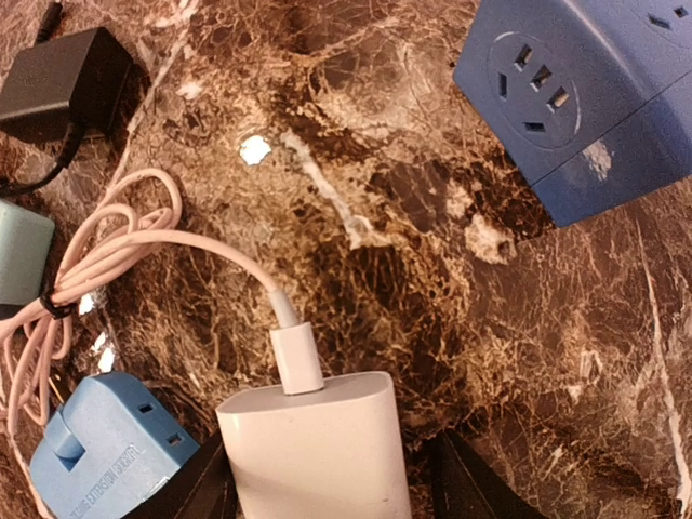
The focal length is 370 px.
[request] For a person facing the camera, which one is on their right, the dark blue cube adapter seen at <580, 83> or the pale blue adapter seen at <27, 231>?
[reply] The pale blue adapter.
[request] Suppose a hand passes sideways just in front of the lens, blocking the dark blue cube adapter seen at <580, 83> later than the pale blue adapter seen at <27, 231>. From which side, left or right, did it enter?
[reply] Left.
